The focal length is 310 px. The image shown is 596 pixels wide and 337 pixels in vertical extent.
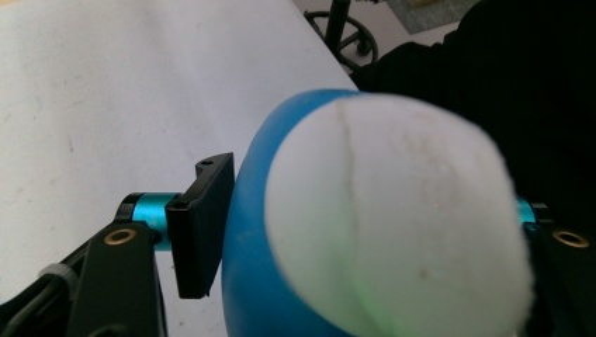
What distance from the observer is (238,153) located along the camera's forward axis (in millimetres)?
244

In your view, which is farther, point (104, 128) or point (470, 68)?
point (470, 68)

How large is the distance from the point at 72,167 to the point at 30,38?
0.145 metres

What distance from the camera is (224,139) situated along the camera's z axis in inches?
9.77

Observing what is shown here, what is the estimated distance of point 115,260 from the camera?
64mm

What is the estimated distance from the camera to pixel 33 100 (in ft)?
0.825

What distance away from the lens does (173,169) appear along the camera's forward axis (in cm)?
23.6

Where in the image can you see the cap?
(394, 226)

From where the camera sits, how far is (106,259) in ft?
0.210

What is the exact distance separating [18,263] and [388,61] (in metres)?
0.425

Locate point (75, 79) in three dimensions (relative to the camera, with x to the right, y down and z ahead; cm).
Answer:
(-19.3, -7.7, 26.2)

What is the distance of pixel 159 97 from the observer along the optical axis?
0.260 metres

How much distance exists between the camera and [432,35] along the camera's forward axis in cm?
120.0

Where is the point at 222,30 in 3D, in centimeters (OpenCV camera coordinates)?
(-7.3, -13.4, 29.4)

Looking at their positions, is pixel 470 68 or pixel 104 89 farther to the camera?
pixel 470 68

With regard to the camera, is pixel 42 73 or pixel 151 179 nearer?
pixel 151 179

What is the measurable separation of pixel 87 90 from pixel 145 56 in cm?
5.6

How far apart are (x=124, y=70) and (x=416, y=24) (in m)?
1.239
